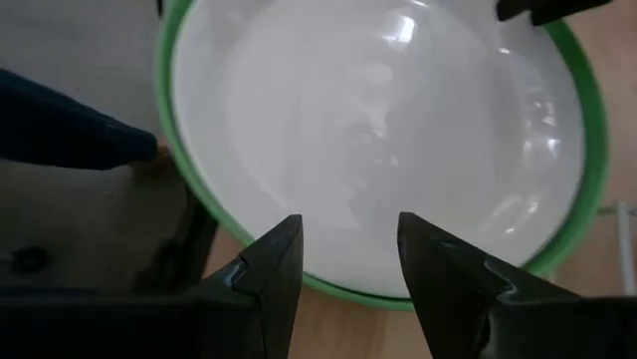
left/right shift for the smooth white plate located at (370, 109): Right 21 mm
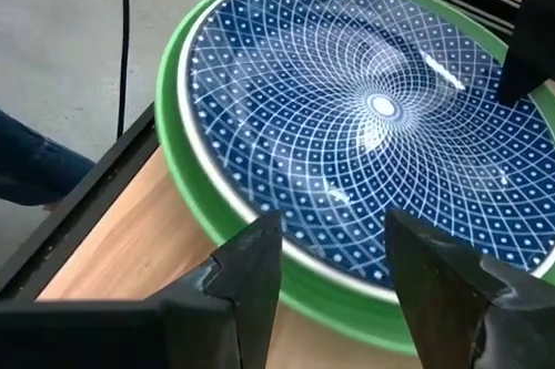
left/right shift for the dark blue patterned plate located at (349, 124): Right 20 mm
